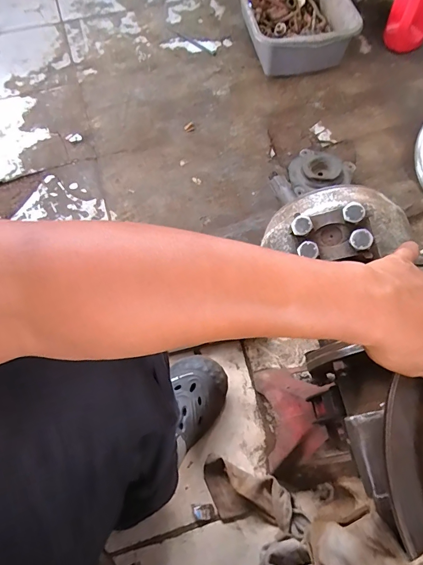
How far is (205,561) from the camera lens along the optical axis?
0.55 meters

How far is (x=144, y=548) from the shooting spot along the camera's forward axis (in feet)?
1.85

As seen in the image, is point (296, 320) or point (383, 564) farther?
point (383, 564)

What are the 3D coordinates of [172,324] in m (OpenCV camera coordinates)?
(-0.020, 0.024, 0.205)

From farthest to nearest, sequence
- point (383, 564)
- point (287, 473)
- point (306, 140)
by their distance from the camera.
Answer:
point (306, 140)
point (287, 473)
point (383, 564)

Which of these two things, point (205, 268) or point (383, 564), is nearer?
point (205, 268)

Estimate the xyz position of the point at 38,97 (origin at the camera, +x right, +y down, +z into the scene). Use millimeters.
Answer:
(-396, -427, 884)

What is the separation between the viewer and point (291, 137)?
2.704ft

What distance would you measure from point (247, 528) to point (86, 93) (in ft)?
3.12

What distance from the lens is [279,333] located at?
0.736 ft

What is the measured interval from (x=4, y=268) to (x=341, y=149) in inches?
31.51

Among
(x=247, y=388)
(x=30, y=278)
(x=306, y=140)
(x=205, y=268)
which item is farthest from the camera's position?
(x=306, y=140)

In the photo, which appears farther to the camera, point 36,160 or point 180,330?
point 36,160

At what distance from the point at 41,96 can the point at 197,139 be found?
38.1 cm

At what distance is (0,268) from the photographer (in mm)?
178

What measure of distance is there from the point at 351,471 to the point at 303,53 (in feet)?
2.79

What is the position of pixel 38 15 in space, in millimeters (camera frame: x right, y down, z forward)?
(-421, -655, 940)

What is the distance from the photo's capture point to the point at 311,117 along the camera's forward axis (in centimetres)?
83.2

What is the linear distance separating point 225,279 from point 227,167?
645 millimetres

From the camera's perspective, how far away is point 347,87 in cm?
85.0

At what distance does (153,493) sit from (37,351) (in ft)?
1.11

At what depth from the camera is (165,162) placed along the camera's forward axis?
818 millimetres

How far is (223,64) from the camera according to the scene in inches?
35.56
